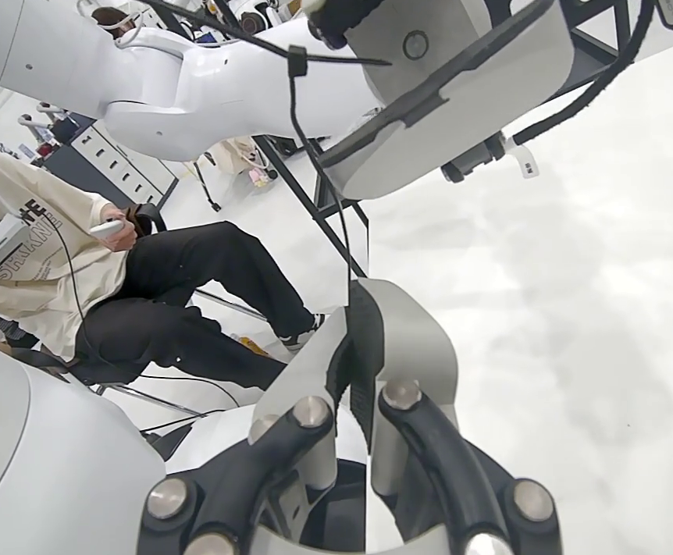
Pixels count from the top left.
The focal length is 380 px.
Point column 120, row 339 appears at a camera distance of 743 millimetres.
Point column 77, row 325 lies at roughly 816 millimetres from the camera.
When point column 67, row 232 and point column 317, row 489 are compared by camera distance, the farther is point column 67, row 232.
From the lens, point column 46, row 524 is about 287 millimetres away.
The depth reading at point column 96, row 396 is 376 millimetres.
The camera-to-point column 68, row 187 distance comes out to 802 millimetres.
